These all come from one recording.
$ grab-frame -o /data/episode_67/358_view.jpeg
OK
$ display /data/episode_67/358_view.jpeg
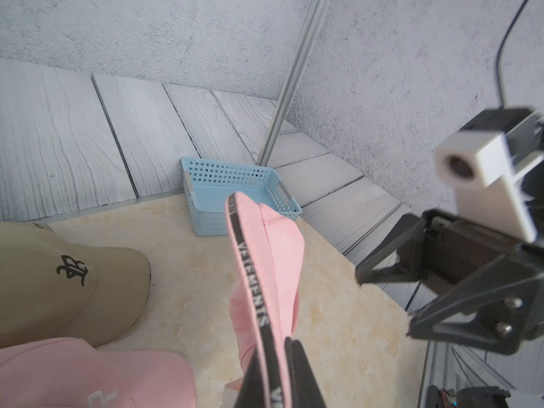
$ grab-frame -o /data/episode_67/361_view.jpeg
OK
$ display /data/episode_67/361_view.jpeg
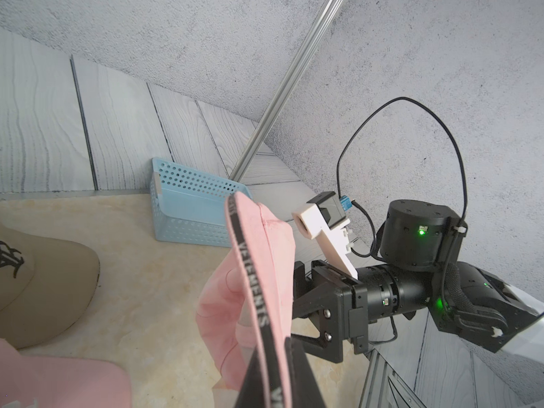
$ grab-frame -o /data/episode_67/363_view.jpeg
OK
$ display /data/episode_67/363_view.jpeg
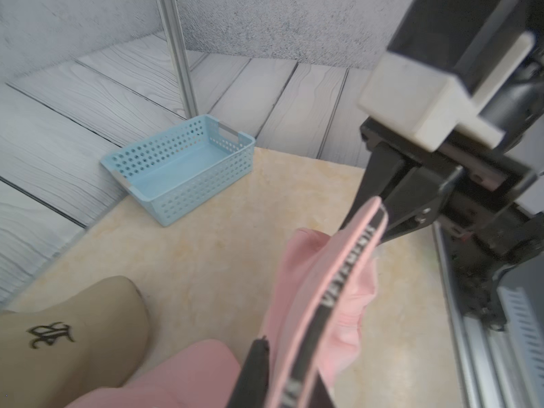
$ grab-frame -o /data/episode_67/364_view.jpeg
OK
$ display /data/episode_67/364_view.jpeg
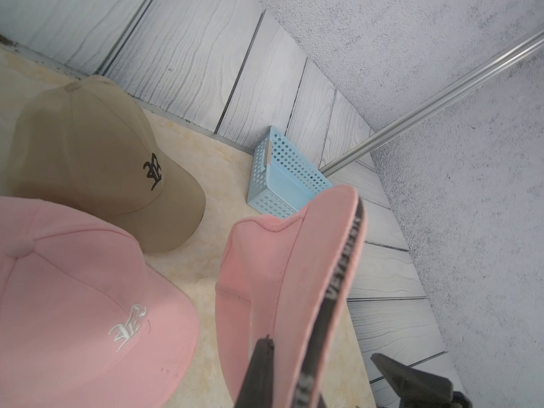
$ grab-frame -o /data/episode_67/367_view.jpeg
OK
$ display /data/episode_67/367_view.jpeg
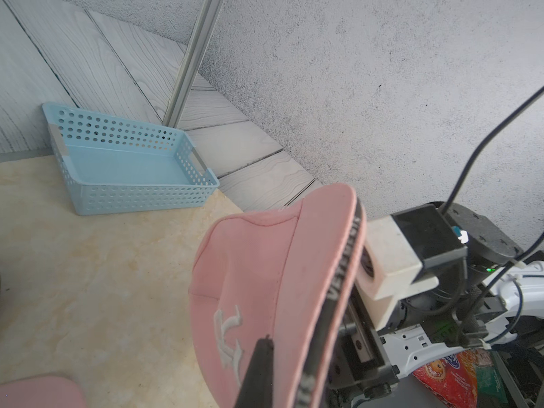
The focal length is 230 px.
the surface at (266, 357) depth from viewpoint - 0.075 m
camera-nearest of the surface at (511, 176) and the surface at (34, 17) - the surface at (34, 17)
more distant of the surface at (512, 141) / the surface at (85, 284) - the surface at (512, 141)
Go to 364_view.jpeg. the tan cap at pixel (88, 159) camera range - 0.241 m
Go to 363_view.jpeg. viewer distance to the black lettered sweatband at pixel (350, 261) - 0.076 m
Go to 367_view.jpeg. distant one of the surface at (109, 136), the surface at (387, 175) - the surface at (387, 175)
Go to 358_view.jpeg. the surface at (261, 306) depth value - 0.068 m
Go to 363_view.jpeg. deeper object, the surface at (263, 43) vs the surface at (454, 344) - the surface at (263, 43)
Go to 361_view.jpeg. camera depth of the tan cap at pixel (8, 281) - 0.279 m
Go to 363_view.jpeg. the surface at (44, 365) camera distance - 0.246 m
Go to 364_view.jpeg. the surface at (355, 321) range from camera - 0.713 m
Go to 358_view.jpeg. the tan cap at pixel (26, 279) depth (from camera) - 0.265 m
